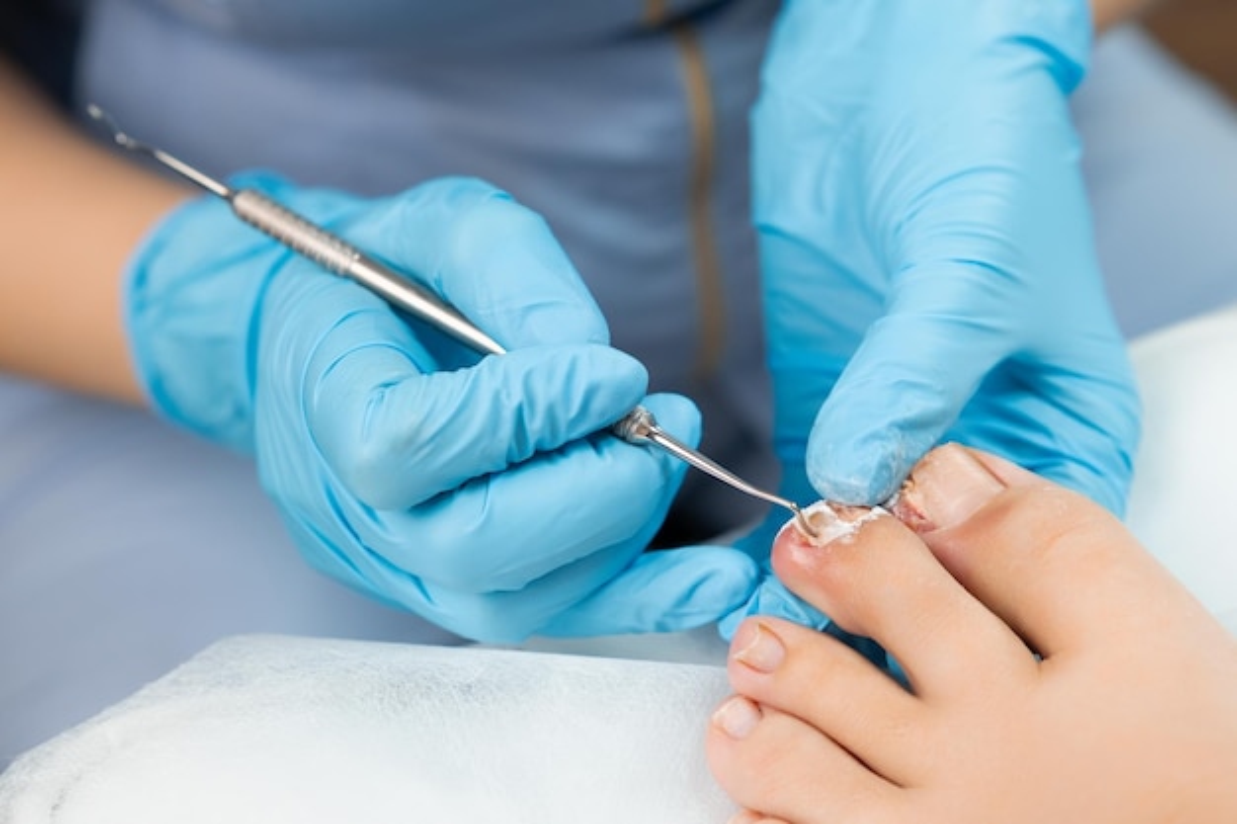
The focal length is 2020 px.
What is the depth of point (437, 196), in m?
0.37
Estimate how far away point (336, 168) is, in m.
0.44
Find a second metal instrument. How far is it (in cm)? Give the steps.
Position in the image: (413, 301)
Endpoints: (87, 111), (811, 526)
Size in the image = √((811 − 87)² + (526 − 111)²) = 835 px
Physical size ≈ 15.0 cm
Depth = focal length × physical size ÷ size in the image = 2020 × 15.0 ÷ 835 = 36.3 cm
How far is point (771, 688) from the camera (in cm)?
32.9
